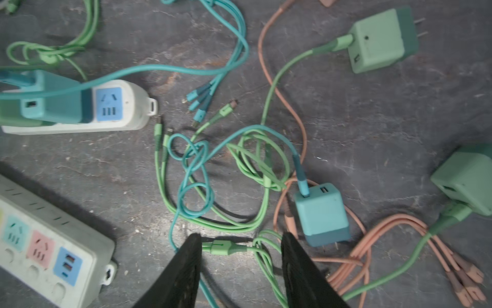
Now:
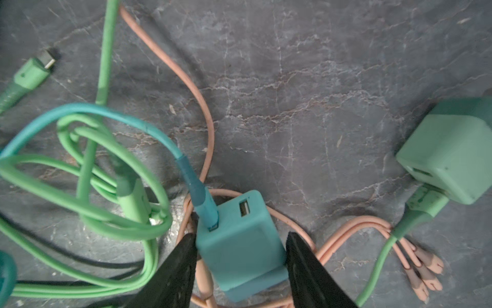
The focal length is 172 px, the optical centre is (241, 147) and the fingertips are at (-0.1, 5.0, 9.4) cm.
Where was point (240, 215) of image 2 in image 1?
[322, 192]
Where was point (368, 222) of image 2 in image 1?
[407, 219]
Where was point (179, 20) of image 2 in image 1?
[295, 90]
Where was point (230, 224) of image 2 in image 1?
[317, 196]
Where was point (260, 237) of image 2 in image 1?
[334, 203]
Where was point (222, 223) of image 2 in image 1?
[311, 195]
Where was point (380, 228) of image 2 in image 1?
[418, 228]
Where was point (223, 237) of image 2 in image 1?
[312, 201]
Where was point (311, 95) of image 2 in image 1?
[367, 132]
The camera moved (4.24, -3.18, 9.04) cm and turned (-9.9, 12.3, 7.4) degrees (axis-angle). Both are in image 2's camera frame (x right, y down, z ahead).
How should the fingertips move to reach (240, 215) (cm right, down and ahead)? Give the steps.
In image 1: (322, 192)
Lens distortion: small
With the camera's turn undone = (322, 192) rotated by (9.9, -12.3, -7.4) degrees = (282, 152)
Disparity in y = 152 − 215 = -63 px
Pixels from centre = 152 − 147 = 5 px
Depth = (focal length × move down − pixels from centre × move ahead) ÷ disparity = (172 × (-3.18) − 5 × 9.04) ÷ (-63) = (-546.96 − 45.2) ÷ (-63) = -592.16 ÷ (-63) = 9.4 cm
Right of the camera ≈ -0.1 cm
Down from the camera ≈ 3.5 cm
Offset = (right, down, depth) − fingertips = (-0.1, 3.5, 9.4) − (-0.1, 5.0, 9.4) = (0.0, -1.5, 0.0) cm
Between the fingers? maybe
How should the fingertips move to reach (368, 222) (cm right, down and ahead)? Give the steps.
In image 1: (407, 219)
Lens distortion: small
With the camera's turn undone = (407, 219) rotated by (9.9, -12.3, -7.4) degrees = (347, 163)
Disparity in y = 163 − 222 = -59 px
Pixels from centre = 163 − 147 = 16 px
Depth = (focal length × move down − pixels from centre × move ahead) ÷ disparity = (172 × (-3.18) − 16 × 9.04) ÷ (-59) = (-546.96 − 144.64) ÷ (-59) = -691.6 ÷ (-59) = 11.7 cm
Right of the camera ≈ 8.6 cm
Down from the camera ≈ 4.8 cm
Offset = (right, down, depth) − fingertips = (8.6, 4.8, 11.7) − (-0.1, 5.0, 9.4) = (8.7, -0.2, 2.3) cm
Between the fingers? no
